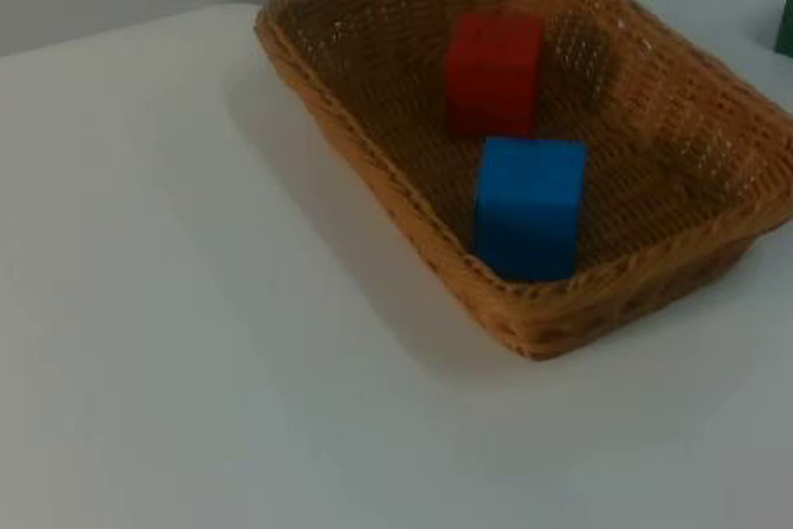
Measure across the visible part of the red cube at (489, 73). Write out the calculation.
Real size ≈ 5.0 cm
Edges: (446, 70), (538, 77)
Apparent size = √((538 − 446)² + (77 − 70)²) = 92 px
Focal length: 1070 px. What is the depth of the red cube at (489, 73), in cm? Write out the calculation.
Depth = focal length × real size ÷ apparent size = 1070 × 5.0 ÷ 92 = 58.2 cm
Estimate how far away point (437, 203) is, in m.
0.577
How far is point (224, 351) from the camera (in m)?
0.524
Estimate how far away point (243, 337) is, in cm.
53.0
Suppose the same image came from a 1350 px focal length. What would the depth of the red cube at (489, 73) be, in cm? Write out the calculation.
Depth = focal length × real size ÷ apparent size = 1350 × 5.0 ÷ 92 = 73.4 cm
